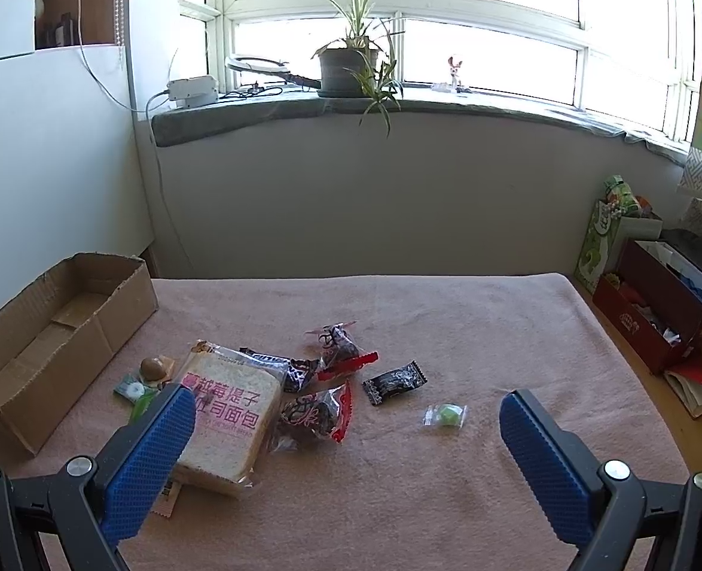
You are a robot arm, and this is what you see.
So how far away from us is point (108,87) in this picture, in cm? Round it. 59 centimetres
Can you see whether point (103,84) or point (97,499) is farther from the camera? point (103,84)
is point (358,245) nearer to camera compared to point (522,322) no
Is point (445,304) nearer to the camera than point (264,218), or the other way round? point (445,304)
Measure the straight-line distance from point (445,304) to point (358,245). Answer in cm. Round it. 49 centimetres
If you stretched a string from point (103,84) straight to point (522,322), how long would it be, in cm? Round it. 88 centimetres
